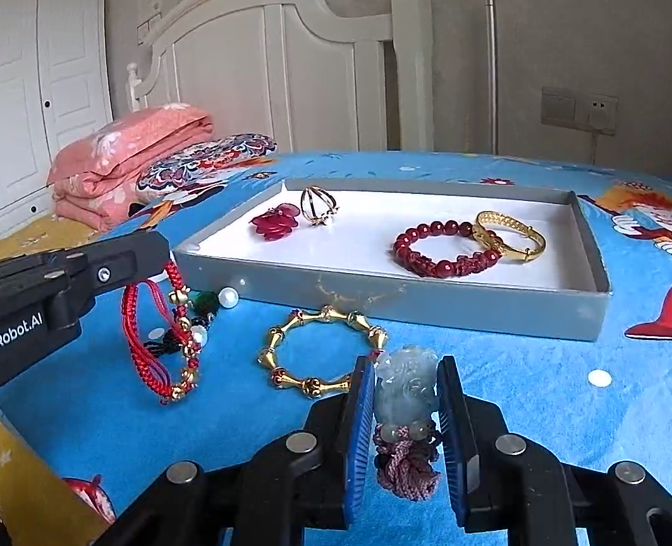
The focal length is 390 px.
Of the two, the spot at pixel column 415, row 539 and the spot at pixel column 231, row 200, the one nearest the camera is the spot at pixel column 415, row 539.
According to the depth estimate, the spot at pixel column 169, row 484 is 62 millimeters from the camera.
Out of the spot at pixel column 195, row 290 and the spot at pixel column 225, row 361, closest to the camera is the spot at pixel column 225, row 361.
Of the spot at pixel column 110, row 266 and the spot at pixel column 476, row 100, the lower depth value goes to the spot at pixel column 110, row 266.
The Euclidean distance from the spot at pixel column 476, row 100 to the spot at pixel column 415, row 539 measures 908 millimeters.
